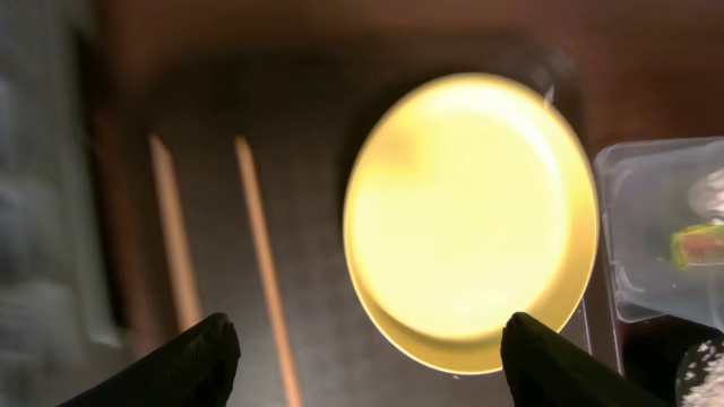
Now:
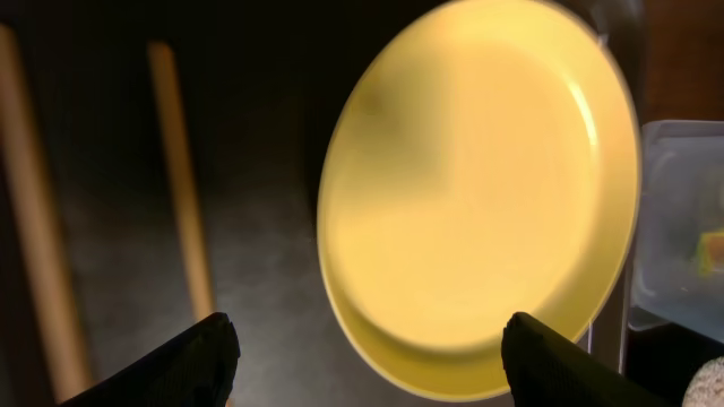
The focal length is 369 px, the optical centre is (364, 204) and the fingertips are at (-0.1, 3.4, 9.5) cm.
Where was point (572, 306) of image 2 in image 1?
[558, 302]
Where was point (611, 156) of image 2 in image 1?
[571, 184]
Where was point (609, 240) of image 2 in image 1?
[581, 249]
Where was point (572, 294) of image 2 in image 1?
[558, 292]
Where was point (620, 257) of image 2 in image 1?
[591, 262]
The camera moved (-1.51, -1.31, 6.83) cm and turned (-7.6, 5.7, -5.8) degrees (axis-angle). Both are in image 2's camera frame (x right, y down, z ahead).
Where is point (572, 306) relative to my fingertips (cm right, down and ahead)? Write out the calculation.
Same point in image 1: (558, 302)
Lens distortion: small
Corrected for the turn = (558, 302) rotated by (7.6, -5.7, 5.8) degrees = (501, 264)
Parallax in x = 501 - 572 = -71 px
Pixels from centre = 501 - 364 = 137 px
Depth = (focal length * move right - pixels from centre * move ahead) / parallax = (369 * (-1.51) - 137 * 6.83) / (-71) = (-557.19 - 935.71) / (-71) = -1492.9 / (-71) = 21.0 cm
Right of the camera: about 12.0 cm
Down from the camera: about 5.9 cm
From the fingertips = (right, down, depth) - fingertips = (12.0, 5.9, 21.0) - (-0.1, 3.4, 9.5) = (12.1, 2.5, 11.5) cm
Would closing now pinch that exact spot? no
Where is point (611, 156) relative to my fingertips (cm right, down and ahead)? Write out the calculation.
Same point in image 1: (571, 184)
Lens distortion: small
Corrected for the turn = (571, 184) rotated by (7.6, -5.7, 5.8) degrees = (531, 155)
Parallax in x = 531 - 611 = -80 px
Pixels from centre = 531 - 364 = 167 px
Depth = (focal length * move right - pixels from centre * move ahead) / parallax = (369 * (-1.51) - 167 * 6.83) / (-80) = (-557.19 - 1140.61) / (-80) = -1697.8 / (-80) = 21.2 cm
Right of the camera: about 14.4 cm
Down from the camera: about -2.8 cm
From the fingertips = (right, down, depth) - fingertips = (14.4, -2.8, 21.2) - (-0.1, 3.4, 9.5) = (14.5, -6.2, 11.7) cm
Would closing now pinch that exact spot? no
